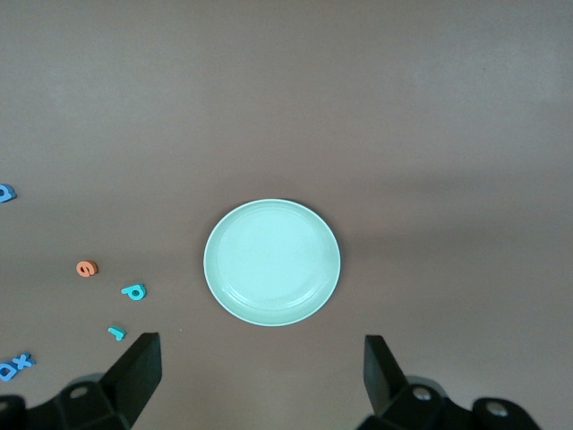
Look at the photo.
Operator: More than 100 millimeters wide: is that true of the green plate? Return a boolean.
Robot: True
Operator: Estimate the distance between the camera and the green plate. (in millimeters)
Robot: 524 millimeters.
